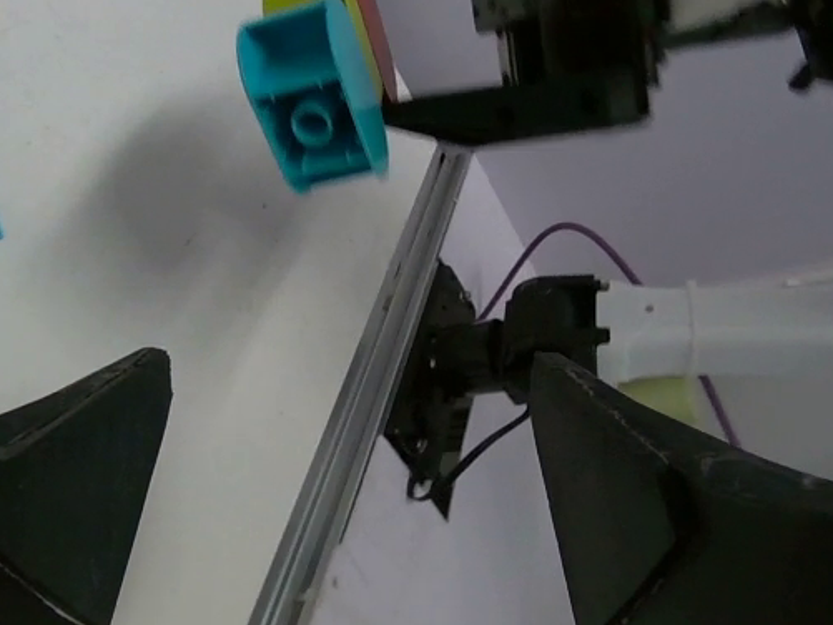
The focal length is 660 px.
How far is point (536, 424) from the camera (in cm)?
14.3
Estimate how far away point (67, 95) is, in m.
0.319
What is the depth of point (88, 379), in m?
0.121
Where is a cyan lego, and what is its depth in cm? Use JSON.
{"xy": [303, 65], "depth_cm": 20.4}
